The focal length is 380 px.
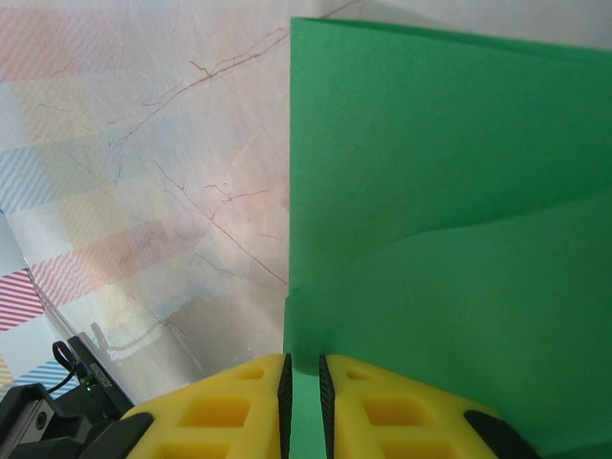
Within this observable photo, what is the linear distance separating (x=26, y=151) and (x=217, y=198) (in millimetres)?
227

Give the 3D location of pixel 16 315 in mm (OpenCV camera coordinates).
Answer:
(-448, 132, 585)

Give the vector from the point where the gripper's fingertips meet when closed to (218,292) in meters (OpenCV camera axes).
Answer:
(-0.028, -0.015, 0.029)

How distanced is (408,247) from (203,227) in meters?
0.069

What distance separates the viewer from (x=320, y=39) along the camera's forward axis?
6.0cm

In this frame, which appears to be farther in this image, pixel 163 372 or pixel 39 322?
pixel 39 322

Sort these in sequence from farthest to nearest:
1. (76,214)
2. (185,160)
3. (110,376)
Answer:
1. (110,376)
2. (76,214)
3. (185,160)

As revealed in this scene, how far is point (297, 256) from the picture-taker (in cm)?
8.4

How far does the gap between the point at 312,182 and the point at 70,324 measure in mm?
472

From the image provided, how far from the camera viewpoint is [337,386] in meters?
0.072

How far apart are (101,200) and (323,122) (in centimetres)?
14.5

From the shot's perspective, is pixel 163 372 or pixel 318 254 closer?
pixel 318 254

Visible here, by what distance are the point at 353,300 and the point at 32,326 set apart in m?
0.707

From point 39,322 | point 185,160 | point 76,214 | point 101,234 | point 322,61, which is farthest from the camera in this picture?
point 39,322

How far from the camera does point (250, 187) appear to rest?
89mm

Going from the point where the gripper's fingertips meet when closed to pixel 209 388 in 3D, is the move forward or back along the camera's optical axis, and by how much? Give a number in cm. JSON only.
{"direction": "back", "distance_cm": 2.2}

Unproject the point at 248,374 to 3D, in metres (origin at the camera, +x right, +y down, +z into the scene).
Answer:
(-0.011, 0.030, 0.079)

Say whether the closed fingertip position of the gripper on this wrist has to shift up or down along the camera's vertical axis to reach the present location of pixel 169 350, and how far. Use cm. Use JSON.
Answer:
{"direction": "down", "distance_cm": 2.5}

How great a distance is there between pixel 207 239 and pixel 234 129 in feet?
0.133

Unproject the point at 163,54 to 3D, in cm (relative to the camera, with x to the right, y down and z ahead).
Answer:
(-3.5, -4.4, 9.3)

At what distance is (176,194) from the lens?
0.117 metres

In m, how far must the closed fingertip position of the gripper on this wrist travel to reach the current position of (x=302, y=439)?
0.032

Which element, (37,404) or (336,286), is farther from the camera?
(37,404)

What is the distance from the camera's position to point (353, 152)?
63 mm

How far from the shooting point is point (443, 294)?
0.061 metres

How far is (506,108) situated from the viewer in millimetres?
45

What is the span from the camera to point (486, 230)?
5.2 cm
